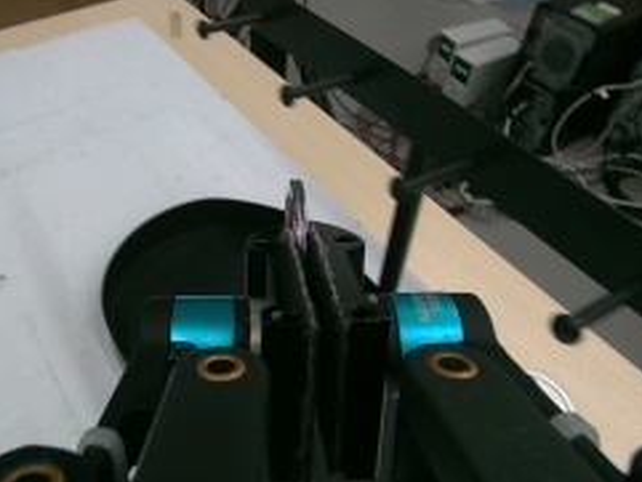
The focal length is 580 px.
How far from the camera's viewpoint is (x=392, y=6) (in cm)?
228.7

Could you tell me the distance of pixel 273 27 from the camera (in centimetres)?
28.3

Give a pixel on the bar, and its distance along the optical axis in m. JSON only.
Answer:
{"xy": [502, 174], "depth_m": 0.215}

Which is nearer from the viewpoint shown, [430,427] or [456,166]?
[430,427]

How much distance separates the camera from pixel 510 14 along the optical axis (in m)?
2.262

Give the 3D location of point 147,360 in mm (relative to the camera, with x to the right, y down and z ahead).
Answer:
(-24, 17, 79)

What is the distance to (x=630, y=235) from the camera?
0.188 meters

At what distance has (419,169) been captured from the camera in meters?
0.266

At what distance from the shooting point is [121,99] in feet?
1.753

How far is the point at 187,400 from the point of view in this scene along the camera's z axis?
0.060 m

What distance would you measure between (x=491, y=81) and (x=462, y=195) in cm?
38.2

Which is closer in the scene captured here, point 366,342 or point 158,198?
point 366,342

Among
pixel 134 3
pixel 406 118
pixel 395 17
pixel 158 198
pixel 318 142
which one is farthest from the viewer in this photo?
pixel 395 17

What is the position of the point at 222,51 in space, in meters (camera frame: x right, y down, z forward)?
(-0.112, -0.213, 0.645)

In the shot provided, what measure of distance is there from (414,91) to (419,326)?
0.546ft

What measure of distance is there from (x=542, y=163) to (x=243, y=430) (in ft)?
0.561

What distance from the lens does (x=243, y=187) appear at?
1.533 feet

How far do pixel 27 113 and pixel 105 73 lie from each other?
93mm
